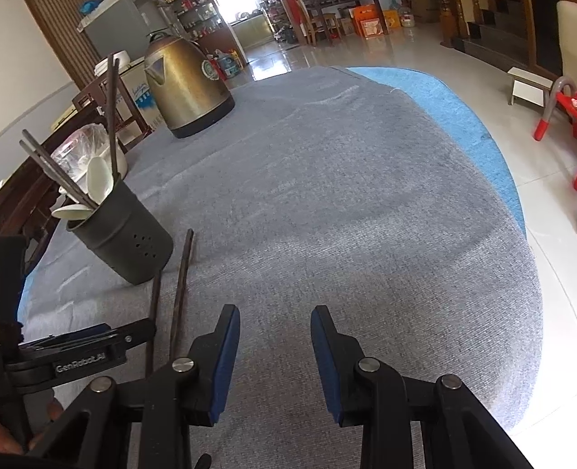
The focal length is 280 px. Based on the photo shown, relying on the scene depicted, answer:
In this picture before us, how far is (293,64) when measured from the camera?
280.3 cm

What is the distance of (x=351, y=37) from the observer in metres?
3.09

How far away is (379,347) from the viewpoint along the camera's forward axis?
0.493ft

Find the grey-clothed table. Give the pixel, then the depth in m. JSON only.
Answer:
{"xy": [358, 199], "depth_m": 0.235}

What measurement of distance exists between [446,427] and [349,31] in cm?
438.6

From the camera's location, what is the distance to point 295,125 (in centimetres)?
37.1

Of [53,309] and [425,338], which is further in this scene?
[53,309]

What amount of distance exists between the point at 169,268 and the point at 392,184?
22.8cm

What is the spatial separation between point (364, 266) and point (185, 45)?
0.53 meters

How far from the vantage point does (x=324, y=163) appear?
28.6 centimetres

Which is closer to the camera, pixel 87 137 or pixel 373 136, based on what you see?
pixel 373 136

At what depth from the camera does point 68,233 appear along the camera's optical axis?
46.2 cm

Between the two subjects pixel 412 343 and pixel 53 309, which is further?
pixel 53 309

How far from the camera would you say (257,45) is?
12.555 ft

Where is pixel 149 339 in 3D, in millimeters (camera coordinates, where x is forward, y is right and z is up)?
(197, -113, -87)

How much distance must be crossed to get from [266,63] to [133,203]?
12.492ft

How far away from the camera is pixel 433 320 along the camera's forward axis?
0.484 ft

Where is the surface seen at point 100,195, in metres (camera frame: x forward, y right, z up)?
(0.223, -0.180, 0.039)

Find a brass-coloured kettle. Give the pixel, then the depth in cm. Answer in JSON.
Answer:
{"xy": [186, 93], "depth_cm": 46.0}
